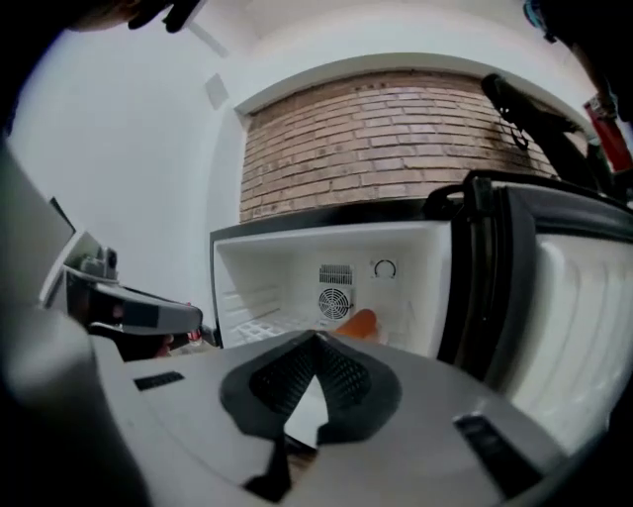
[request] Please report the distance between the lens and the point at (387, 264). Reply in plain English.
[reply] From where the picture was taken, the point at (387, 264) is about 31 centimeters away.
[request] Please report the distance between the lens and the point at (216, 307). Reply in plain English.
[reply] From where the picture was taken, the point at (216, 307) is about 29 centimeters away.
[request] Please report the distance between the lens and the point at (403, 162). Reply in plain English.
[reply] From where the picture was taken, the point at (403, 162) is about 47 centimeters away.
[request] Please report the distance between the lens and the point at (363, 166). Reply in plain English.
[reply] From where the picture was taken, the point at (363, 166) is about 53 centimeters away.
[request] Please report the distance between the lens and the point at (340, 303). Reply in plain English.
[reply] From where the picture was taken, the point at (340, 303) is about 36 centimeters away.
[request] Please report the distance between the lens and the point at (286, 279). Reply in plain English.
[reply] From where the picture was taken, the point at (286, 279) is about 45 centimeters away.
[request] Determine whether the point at (360, 230) is positioned at a distance of less than 5.7 centimeters from the camera. Answer yes or no.
[reply] no
